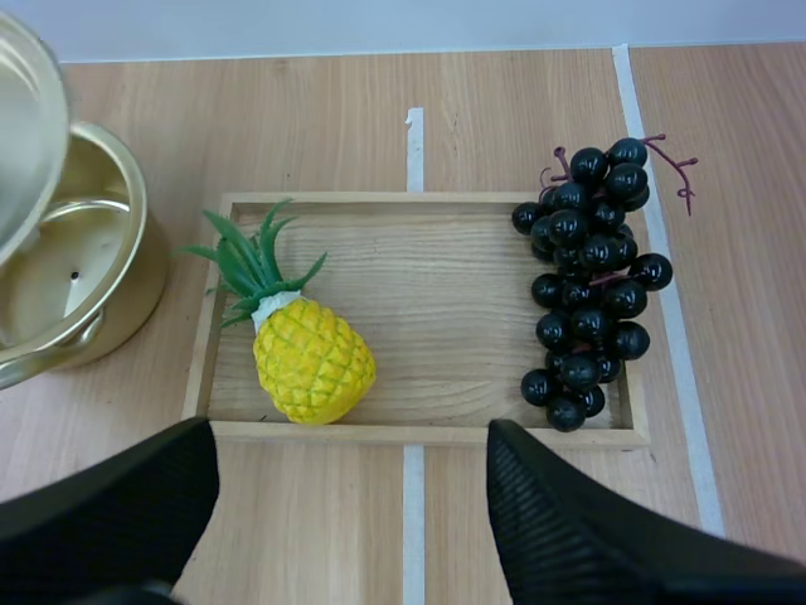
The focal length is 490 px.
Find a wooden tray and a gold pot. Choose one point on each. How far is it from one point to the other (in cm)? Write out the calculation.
Wooden tray: at (430, 274), depth ≈ 31.9 cm
Gold pot: at (79, 271), depth ≈ 33.8 cm
Gap in the image plane ≈ 24.4 cm
Depth gap = 33.8 − 31.9 = 1.9 cm
Distance = √(gap in the image plane² + depth gap²) = √(24.4² + 1.9²) = 24.5 cm
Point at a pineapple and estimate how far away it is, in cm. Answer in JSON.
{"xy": [315, 362], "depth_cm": 24.2}
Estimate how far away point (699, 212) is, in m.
0.33
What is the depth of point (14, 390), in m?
0.31
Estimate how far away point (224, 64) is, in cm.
40.2
